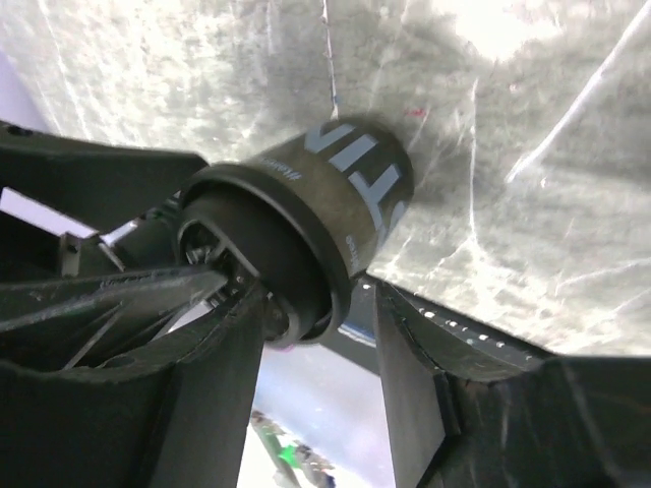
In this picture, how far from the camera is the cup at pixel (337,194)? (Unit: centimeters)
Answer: 16.3 cm
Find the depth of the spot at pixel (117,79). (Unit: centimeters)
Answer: 35.3 cm
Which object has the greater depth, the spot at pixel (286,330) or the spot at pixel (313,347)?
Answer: The spot at pixel (313,347)
